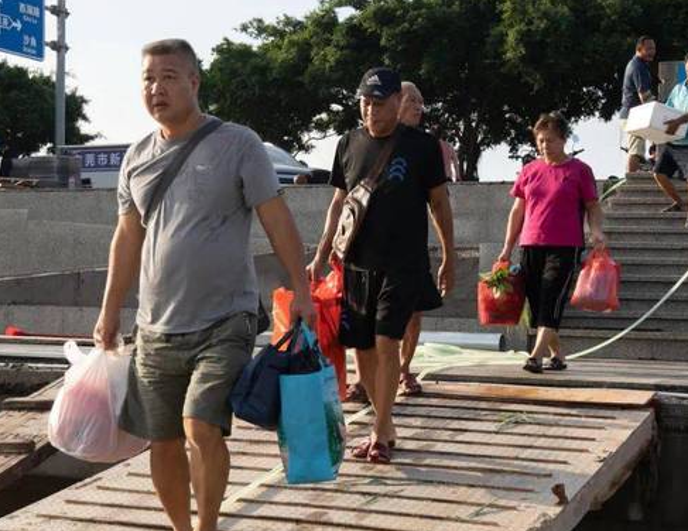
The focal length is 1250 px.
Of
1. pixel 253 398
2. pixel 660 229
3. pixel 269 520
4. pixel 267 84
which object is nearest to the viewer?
pixel 253 398

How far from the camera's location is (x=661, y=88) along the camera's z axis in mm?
17761

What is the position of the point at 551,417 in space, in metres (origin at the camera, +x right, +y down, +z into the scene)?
(1.05, 0.77, 6.36)

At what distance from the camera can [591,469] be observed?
533 centimetres

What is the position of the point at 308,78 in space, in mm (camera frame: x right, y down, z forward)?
(-1083, -5733, 38303)

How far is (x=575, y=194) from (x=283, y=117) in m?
33.5

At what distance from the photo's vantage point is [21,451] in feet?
21.7

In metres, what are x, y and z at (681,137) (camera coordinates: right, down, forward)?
(3.14, -1.19, 11.71)

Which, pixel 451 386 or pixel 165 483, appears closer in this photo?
pixel 165 483

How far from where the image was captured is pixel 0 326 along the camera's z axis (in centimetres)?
1331

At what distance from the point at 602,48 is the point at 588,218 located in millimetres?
27925

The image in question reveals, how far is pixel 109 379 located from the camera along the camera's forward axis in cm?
436

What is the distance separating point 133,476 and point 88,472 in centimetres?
223

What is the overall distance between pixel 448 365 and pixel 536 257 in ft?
3.26

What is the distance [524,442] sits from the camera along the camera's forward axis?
19.3ft

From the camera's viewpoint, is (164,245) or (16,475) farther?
(16,475)

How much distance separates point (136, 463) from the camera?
5.89 m

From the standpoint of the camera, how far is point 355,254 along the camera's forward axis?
5.82 meters

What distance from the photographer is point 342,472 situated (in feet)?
17.9

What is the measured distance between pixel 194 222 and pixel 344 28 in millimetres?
34748

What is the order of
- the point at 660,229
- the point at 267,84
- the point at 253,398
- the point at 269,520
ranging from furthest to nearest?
the point at 267,84
the point at 660,229
the point at 269,520
the point at 253,398

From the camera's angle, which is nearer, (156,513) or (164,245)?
(164,245)

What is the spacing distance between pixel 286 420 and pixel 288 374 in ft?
0.53
